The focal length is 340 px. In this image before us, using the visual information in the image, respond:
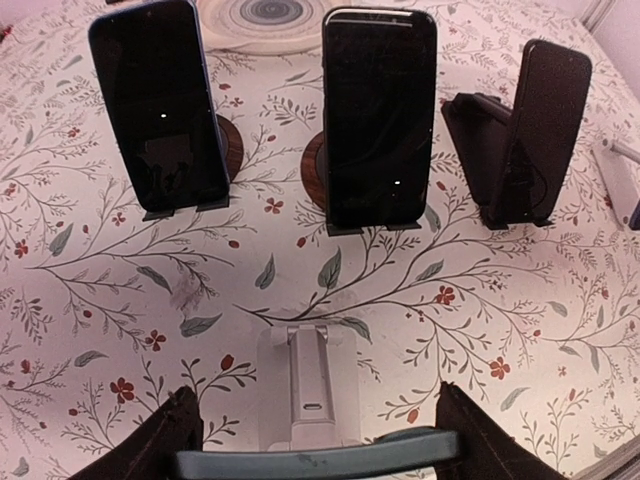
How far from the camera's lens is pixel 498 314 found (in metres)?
0.238

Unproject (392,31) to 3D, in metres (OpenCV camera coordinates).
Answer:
(0.045, -0.120, 0.173)

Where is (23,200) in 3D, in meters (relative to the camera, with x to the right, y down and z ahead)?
(-0.283, -0.033, 0.244)

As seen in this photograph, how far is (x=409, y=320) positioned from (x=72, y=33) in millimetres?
548

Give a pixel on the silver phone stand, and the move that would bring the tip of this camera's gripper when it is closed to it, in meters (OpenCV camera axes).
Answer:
(306, 385), offset (-0.006, 0.027, 0.073)

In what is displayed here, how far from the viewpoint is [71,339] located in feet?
0.675

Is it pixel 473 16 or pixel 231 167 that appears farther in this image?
pixel 473 16

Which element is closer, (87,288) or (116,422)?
(116,422)

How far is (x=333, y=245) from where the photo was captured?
0.249 metres

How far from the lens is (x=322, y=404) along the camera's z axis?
0.515 feet

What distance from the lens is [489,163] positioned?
0.280 meters

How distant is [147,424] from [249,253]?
0.178m

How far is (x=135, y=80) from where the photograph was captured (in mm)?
175

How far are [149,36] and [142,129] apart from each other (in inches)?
2.42

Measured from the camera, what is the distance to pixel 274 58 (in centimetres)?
32.1

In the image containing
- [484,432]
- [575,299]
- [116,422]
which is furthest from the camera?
[575,299]

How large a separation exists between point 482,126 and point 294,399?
291mm

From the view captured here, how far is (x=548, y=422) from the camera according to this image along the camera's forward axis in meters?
0.205
